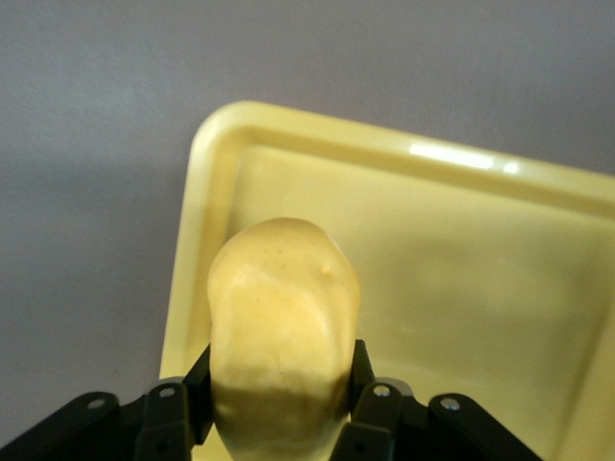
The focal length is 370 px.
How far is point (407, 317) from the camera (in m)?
0.27
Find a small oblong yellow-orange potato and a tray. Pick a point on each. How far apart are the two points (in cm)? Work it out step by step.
Small oblong yellow-orange potato: pixel (283, 330), depth ≈ 11.5 cm
Tray: pixel (208, 143), depth ≈ 23.3 cm
Offset in the image plane ≈ 10.3 cm
Depth offset = 23.3 - 11.5 = 11.8 cm
Total distance = √(offset in the image plane² + depth offset²) = √(10.3² + 11.8²) = 15.7 cm
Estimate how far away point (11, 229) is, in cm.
27.5
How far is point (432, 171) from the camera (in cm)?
24.2
